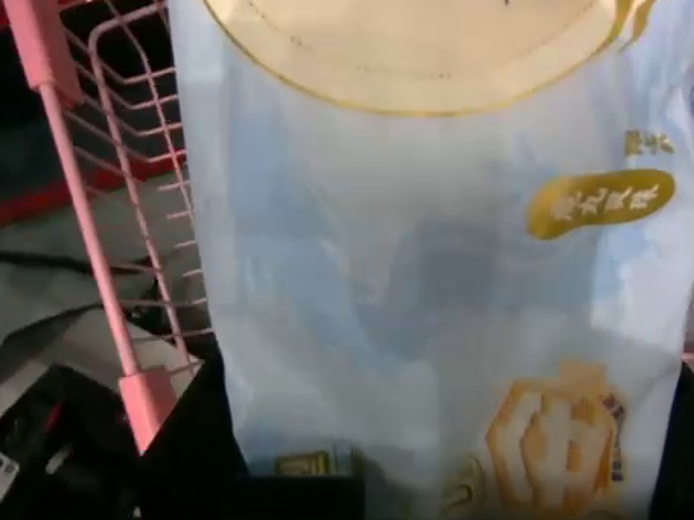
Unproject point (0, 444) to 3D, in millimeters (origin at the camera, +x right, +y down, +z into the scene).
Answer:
(-517, 278, 789)

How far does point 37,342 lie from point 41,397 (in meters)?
0.085

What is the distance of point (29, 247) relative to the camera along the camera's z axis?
3.287ft

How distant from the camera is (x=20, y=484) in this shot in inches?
30.76

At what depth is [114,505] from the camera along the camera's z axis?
0.779 m

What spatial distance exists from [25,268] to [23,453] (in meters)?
0.371

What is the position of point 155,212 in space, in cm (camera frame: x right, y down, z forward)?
(-36.0, -9.1, 98.1)

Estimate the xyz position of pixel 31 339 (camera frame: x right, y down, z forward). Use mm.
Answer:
(-466, 119, 778)

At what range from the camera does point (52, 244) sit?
1001 mm

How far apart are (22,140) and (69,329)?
0.371 m

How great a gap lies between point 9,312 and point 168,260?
12.78 inches

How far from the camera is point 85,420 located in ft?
2.566

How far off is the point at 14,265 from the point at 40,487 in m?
0.437

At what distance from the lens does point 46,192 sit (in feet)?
3.091

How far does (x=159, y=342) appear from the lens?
77.5cm

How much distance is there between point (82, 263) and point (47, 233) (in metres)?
0.088

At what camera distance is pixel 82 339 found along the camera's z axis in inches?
30.58

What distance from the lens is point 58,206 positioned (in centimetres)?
97.6
